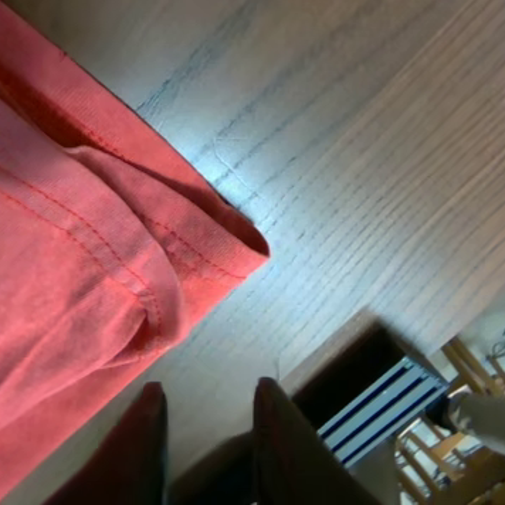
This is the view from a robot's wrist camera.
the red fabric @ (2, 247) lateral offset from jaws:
Left by 6 centimeters.
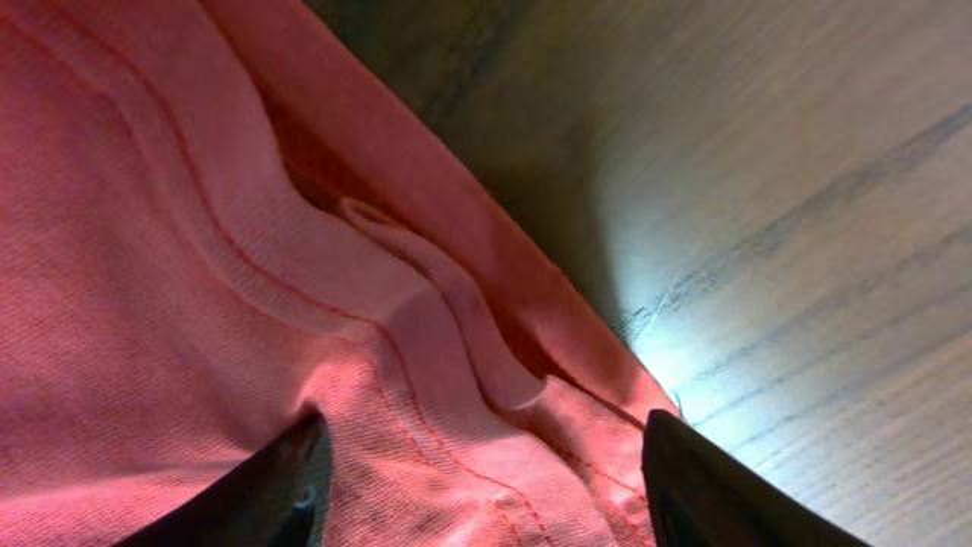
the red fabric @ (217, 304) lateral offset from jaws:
Left by 4 centimeters.
